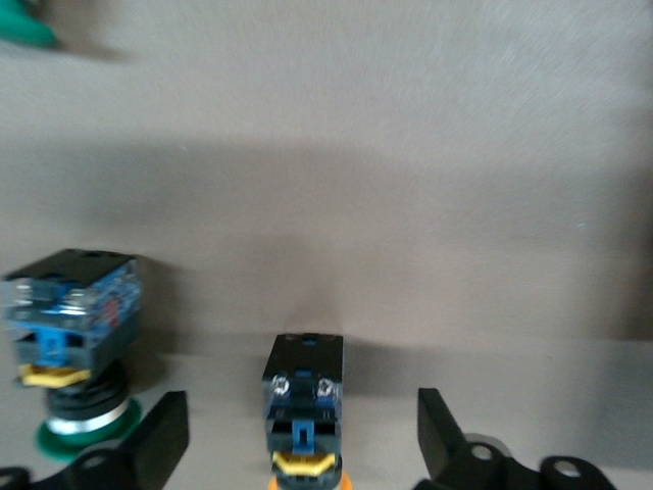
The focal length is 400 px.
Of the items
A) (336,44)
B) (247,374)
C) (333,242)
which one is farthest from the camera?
(247,374)

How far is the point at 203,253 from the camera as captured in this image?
0.163m

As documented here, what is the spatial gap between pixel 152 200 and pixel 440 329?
131mm

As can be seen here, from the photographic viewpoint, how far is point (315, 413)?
0.148 metres

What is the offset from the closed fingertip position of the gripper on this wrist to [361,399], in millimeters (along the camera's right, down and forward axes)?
(25, 8, 21)

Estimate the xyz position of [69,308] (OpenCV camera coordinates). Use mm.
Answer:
(-91, 21, 137)

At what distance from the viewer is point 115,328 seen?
0.155 m

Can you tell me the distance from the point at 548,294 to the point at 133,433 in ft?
0.533

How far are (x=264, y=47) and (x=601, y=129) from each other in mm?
125

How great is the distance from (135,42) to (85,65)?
21 millimetres

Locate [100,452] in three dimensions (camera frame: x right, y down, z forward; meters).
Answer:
(-0.062, 0.055, 0.106)

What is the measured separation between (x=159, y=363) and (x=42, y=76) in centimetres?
12.5

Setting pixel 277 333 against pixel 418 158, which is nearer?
pixel 418 158

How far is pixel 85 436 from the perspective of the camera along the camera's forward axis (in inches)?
6.28

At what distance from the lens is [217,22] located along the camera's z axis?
0.135 meters

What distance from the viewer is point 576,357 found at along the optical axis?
0.573 ft

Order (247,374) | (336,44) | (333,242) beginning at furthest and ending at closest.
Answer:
(247,374) > (333,242) > (336,44)

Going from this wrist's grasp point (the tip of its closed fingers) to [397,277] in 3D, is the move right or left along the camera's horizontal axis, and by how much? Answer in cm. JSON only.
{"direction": "right", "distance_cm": 3.8}

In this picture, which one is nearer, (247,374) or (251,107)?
(251,107)

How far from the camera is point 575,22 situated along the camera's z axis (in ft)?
0.434

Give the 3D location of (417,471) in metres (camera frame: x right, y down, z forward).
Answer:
(0.045, 0.112, 0.199)

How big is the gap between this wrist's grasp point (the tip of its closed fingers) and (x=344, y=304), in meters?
0.042

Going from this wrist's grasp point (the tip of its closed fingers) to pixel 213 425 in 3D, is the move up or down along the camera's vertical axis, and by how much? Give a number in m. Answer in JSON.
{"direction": "down", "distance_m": 0.024}

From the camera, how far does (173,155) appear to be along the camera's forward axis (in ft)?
0.492

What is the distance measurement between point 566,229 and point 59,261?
19.8 cm

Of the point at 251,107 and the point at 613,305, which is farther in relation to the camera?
the point at 613,305

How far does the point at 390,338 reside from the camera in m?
0.174
